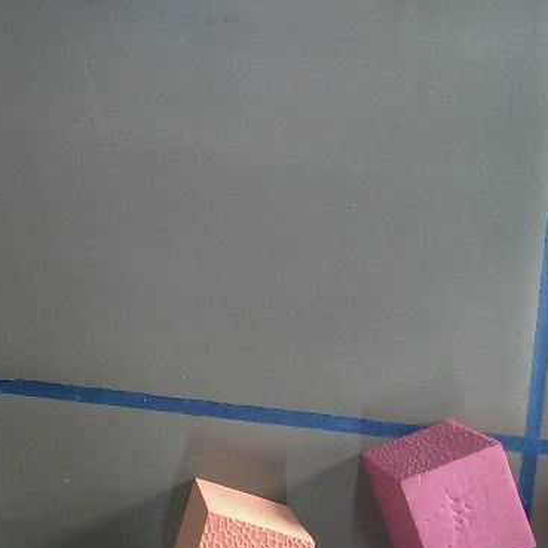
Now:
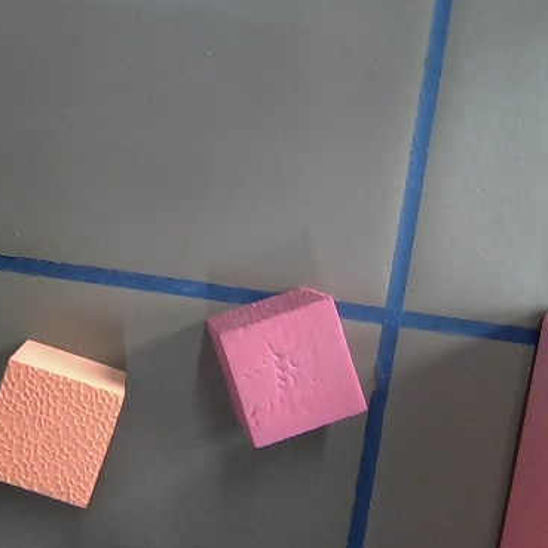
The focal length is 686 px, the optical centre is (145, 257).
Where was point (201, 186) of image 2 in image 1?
[352, 328]
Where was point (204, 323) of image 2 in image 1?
[359, 456]
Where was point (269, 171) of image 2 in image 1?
[413, 312]
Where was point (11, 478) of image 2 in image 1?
out of view
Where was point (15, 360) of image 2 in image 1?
[213, 511]
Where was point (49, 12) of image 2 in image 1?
[209, 172]
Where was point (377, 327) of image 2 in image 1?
[518, 455]
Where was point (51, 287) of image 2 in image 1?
[215, 426]
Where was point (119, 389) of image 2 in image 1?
[306, 535]
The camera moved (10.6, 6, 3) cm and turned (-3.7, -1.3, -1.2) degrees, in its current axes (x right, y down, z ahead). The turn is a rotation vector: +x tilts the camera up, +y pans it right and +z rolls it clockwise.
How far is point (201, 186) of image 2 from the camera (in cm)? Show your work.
Same point in image 1: (352, 328)
Lens distortion: small
Without the rotation = (352, 328) rotated by (3.7, 1.3, 1.2) degrees = (367, 288)
Parallax in x = 367 − 201 = 166 px
Pixels from centre = 367 − 145 = 222 px
Depth = (focal length × move right − pixels from centre × move ahead) ÷ parallax = (686 × 10.6 − 222 × 3) ÷ 166 = (7271.6 − 666) ÷ 166 = 6605.6 ÷ 166 = 39.8 cm
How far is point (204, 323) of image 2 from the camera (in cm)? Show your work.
Same point in image 1: (359, 456)
Lens distortion: small
Without the rotation = (359, 456) rotated by (3.7, 1.3, 1.2) degrees = (369, 415)
Parallax in x = 369 − 204 = 165 px
Pixels from centre = 369 − 145 = 224 px
Depth = (focal length × move right − pixels from centre × move ahead) ÷ parallax = (686 × 10.6 − 224 × 3) ÷ 165 = (7271.6 − 672) ÷ 165 = 6599.6 ÷ 165 = 40.0 cm
